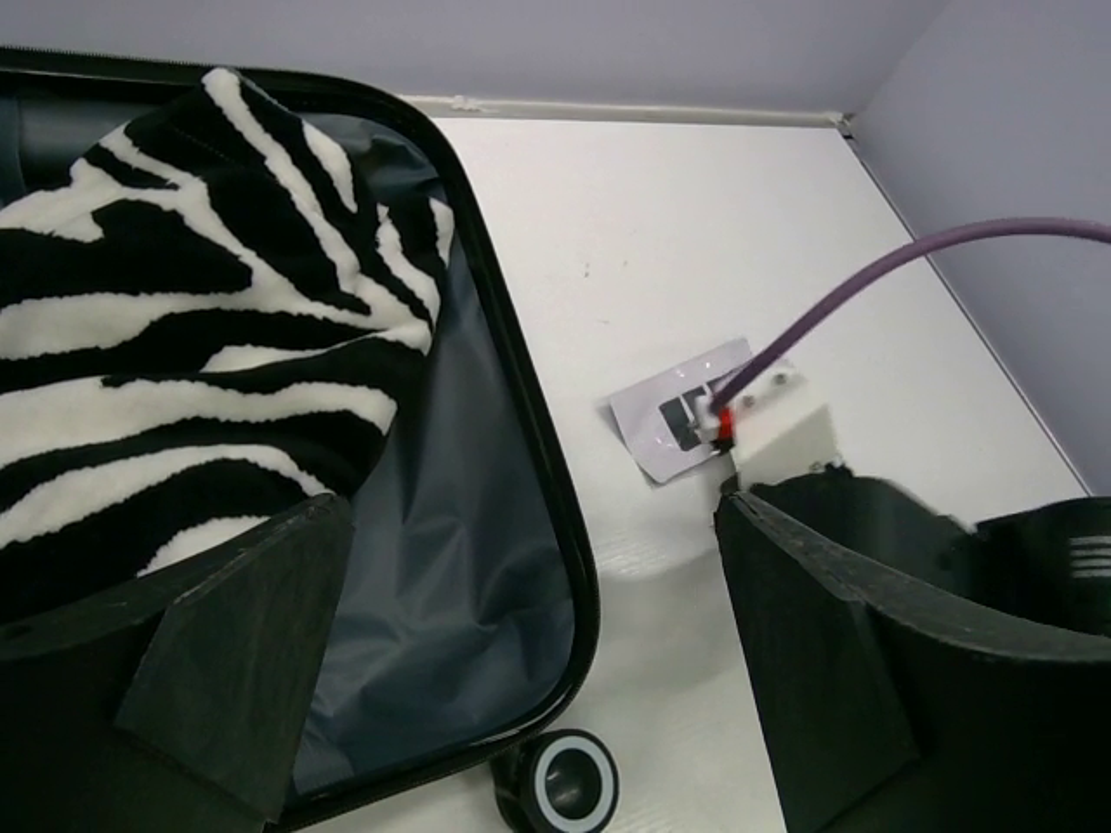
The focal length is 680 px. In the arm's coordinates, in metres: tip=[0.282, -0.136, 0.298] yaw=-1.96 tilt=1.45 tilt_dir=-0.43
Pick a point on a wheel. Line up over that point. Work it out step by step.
Wheel: pixel (558, 785)
Spot straight below the gripper: (399, 699)
Error right in the image ≈ 0.084 m
Error up in the image ≈ -0.039 m
Image right, in the arm's axes = (cos(yaw), sin(yaw)) = (cos(-1.96), sin(-1.96)) = (-0.379, -0.925)
Image up, in the arm's axes = (-sin(yaw), cos(yaw)) = (0.925, -0.379)
Move = error right * image right + error up * image up = 0.084 * (-0.379, -0.925) + (-0.039) * (0.925, -0.379) = (-0.068, -0.063) m
New position = tip + move = (0.282, -0.136) + (-0.068, -0.063) = (0.214, -0.199) m
Distance to move = sqrt((-0.068)^2 + (-0.063)^2) = 0.093 m
Already lined up (within 0.02 m)? 0.093 >= 0.02, so no
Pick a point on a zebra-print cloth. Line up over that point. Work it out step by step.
Zebra-print cloth: pixel (217, 308)
Spot straight below the gripper: (399, 699)
Error right in the image ≈ -0.120 m
Error up in the image ≈ 0.169 m
Image right, in the arm's axes = (cos(yaw), sin(yaw)) = (cos(-1.96), sin(-1.96)) = (-0.379, -0.925)
Image up, in the arm's axes = (-sin(yaw), cos(yaw)) = (0.925, -0.379)
Move = error right * image right + error up * image up = -0.120 * (-0.379, -0.925) + 0.169 * (0.925, -0.379) = (0.202, 0.047) m
New position = tip + move = (0.282, -0.136) + (0.202, 0.047) = (0.484, -0.089) m
Distance to move = sqrt(0.202^2 + 0.047^2) = 0.207 m
Already lined up (within 0.02 m)? 0.207 >= 0.02, so no
